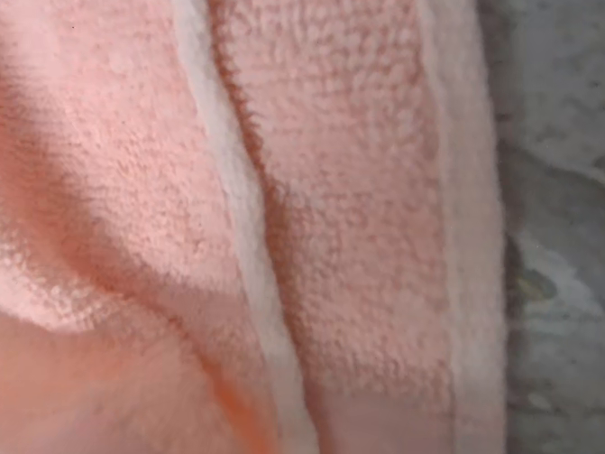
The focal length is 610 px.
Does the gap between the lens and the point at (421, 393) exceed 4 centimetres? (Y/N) Y
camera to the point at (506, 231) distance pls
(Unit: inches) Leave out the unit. 3.4
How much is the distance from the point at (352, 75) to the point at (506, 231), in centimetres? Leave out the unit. 2.9
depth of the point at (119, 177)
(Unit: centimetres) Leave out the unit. 10.6
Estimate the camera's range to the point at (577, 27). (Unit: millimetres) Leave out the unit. 77
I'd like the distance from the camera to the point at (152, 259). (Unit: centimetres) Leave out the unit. 11.2
